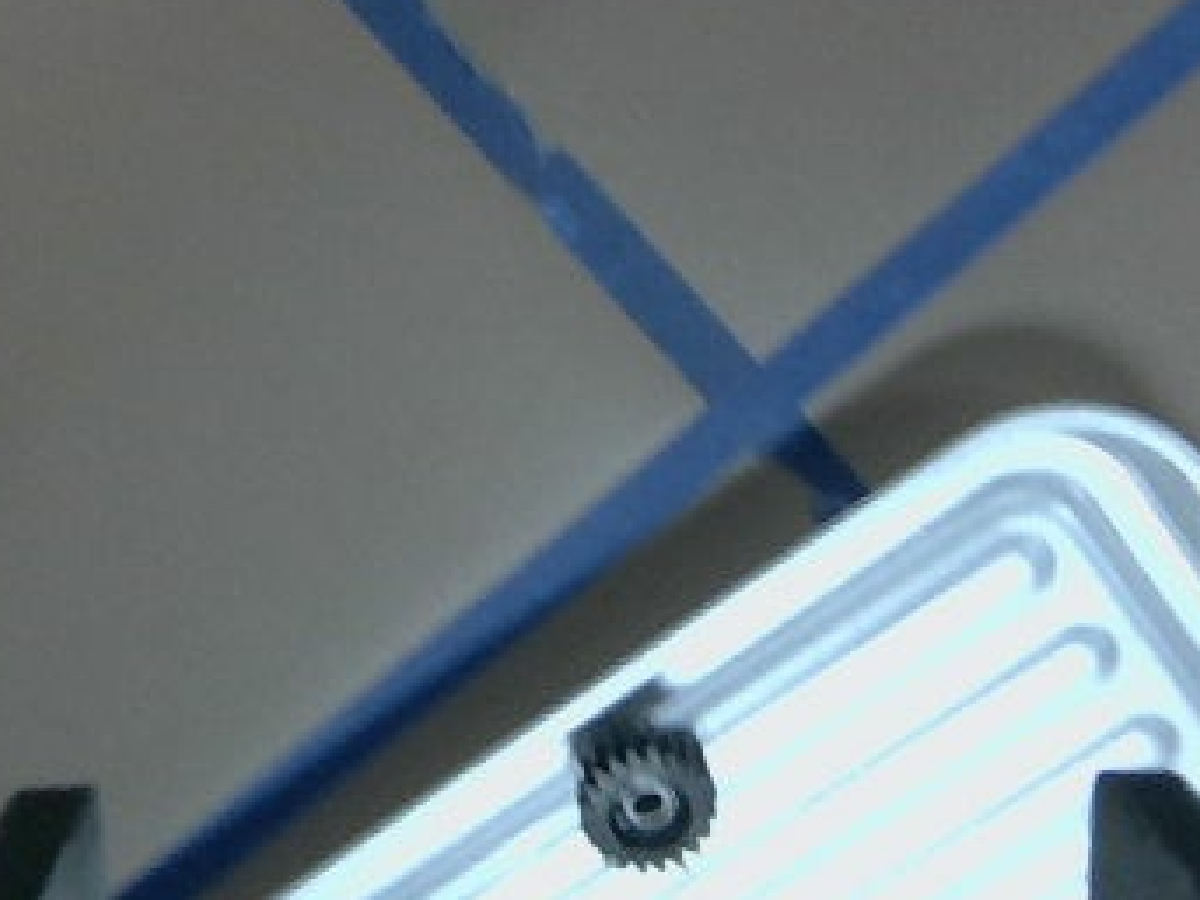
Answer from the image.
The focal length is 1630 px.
Question: open gripper how much for the small black gear?
Answer: Something like 2.1 cm.

Question: What's the camera's distance to the small black gear?
Answer: Close to 25.0 cm.

